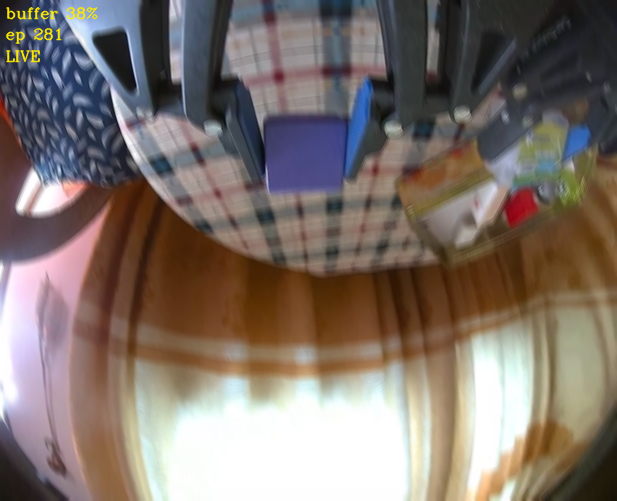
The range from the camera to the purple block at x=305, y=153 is 10.4 cm.
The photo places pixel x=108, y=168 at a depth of 25.3 cm.
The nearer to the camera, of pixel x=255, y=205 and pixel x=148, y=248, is pixel x=255, y=205.
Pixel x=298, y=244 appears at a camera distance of 33.8 cm.
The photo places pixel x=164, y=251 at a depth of 41.4 cm.
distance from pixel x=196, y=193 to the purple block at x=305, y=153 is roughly 17.1 cm
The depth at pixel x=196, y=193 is 23.0 cm.
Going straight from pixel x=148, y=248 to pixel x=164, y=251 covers 3.5 cm.
